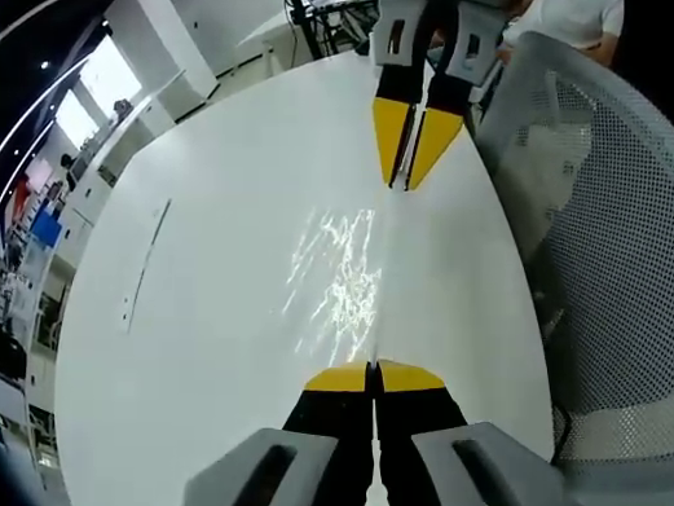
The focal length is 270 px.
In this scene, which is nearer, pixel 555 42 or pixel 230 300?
pixel 555 42

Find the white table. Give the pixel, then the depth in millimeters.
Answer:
(206, 312), 322 millimeters

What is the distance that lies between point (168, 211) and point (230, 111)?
13.55 inches

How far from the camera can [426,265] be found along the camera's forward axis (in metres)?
0.252

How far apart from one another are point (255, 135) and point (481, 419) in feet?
1.897

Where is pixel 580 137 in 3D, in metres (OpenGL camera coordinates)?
(0.211, 0.098, -0.152)

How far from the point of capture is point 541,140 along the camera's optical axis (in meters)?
0.201

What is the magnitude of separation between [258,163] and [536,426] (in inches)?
20.28

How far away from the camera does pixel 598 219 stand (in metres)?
0.144

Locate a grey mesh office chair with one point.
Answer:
(631,259)

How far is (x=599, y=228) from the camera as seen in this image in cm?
14.4

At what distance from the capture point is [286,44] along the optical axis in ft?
5.925

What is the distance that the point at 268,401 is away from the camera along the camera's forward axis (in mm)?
239

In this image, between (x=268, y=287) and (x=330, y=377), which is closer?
(x=330, y=377)

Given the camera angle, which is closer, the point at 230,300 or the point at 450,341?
the point at 450,341

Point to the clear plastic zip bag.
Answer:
(342,273)

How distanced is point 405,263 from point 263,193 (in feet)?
0.796

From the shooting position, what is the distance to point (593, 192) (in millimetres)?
148

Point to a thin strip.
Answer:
(141,264)

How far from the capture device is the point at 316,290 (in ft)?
0.926

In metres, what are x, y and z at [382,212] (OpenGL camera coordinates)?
(0.050, 0.045, -0.300)
